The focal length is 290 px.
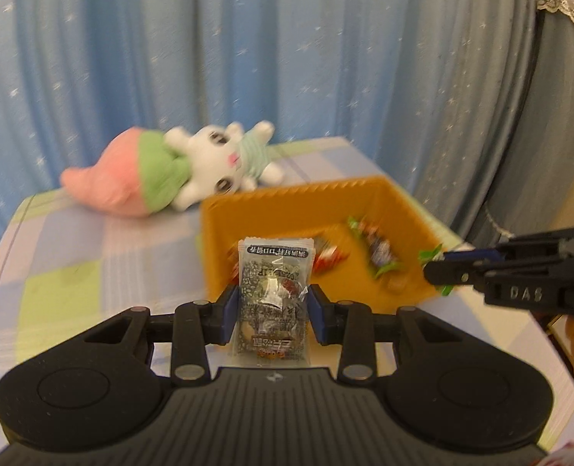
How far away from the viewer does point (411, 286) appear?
0.349 m

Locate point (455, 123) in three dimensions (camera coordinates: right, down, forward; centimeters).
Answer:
(69.8, -44.1, 97.5)

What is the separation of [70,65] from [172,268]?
483mm

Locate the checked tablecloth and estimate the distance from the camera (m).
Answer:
[69,262], 0.347 m

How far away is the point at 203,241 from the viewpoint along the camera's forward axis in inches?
12.15

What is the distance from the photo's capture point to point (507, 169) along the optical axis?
38.02 inches

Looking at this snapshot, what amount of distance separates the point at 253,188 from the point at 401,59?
61.6 cm

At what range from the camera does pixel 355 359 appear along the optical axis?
67 mm

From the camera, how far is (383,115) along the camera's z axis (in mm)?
815

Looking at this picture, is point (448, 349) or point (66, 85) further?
point (66, 85)

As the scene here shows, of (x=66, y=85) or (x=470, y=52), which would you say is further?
(x=470, y=52)

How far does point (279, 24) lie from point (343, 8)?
0.150 meters

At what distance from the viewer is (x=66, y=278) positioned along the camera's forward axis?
32.6 cm

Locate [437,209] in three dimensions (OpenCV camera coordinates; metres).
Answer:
(0.728, -0.108, 1.253)

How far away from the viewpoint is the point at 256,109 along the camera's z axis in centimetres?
66.3

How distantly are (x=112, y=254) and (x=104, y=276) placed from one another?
0.042 m

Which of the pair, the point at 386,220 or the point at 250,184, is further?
the point at 250,184

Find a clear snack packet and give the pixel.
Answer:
(272, 288)

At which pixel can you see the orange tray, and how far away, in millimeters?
[393,194], 389 millimeters

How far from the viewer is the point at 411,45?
0.631 metres
